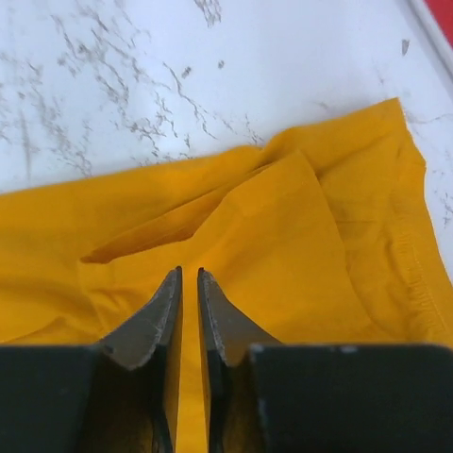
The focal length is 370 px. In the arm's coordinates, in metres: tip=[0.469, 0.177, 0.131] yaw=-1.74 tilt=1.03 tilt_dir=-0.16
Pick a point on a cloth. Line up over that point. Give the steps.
Cloth: pixel (308, 224)
Going straight down, the gripper lands at: (191, 282)
Error right in the picture ~ 0.076 m
Error up in the picture ~ 0.036 m
Picture right, in the arm's axes = (cos(yaw), sin(yaw)) = (cos(-1.74), sin(-1.74)) = (-0.168, -0.986)
Picture up, in the arm's axes = (-sin(yaw), cos(yaw)) = (0.986, -0.168)
Move = error right * picture right + error up * picture up = 0.076 * (-0.168, -0.986) + 0.036 * (0.986, -0.168) = (0.023, -0.081) m
Goal = tip + move = (0.469, 0.177) + (0.023, -0.081) = (0.492, 0.096) m
Length of the move = sqrt(0.023**2 + (-0.081)**2) = 0.084 m
Lined up before the move (within 0.02 m)? 0.084 >= 0.02, so no
